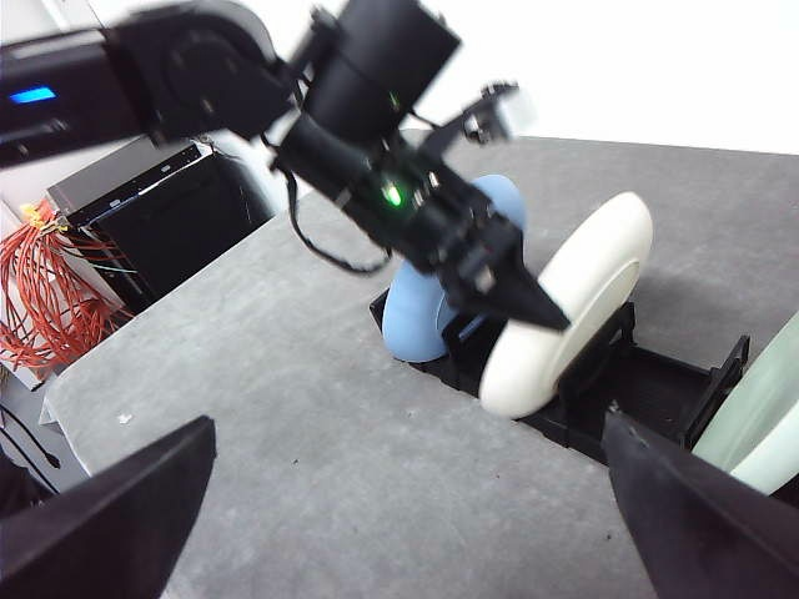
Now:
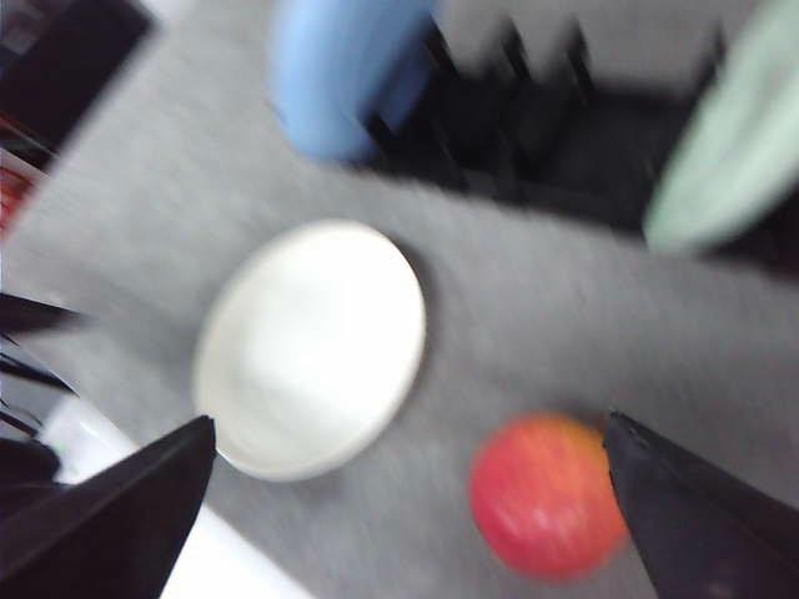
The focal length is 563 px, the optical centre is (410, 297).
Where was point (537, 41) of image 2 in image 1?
hidden
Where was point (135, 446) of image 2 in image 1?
hidden
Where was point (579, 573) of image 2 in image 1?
out of view
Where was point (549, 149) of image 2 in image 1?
[596, 400]
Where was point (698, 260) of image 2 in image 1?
hidden
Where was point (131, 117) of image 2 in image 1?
[236, 278]
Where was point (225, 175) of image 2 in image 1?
[306, 346]
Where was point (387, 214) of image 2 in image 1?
[443, 416]
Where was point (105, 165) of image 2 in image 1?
[201, 310]
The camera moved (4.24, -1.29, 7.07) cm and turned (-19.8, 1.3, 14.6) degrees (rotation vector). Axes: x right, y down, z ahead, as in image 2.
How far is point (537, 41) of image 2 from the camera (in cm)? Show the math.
In image 1: hidden, so can't triangulate
Depth by eye ≈ 48.6 cm
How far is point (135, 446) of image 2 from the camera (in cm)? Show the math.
In image 1: hidden, so can't triangulate
Depth by eye ≈ 49.6 cm
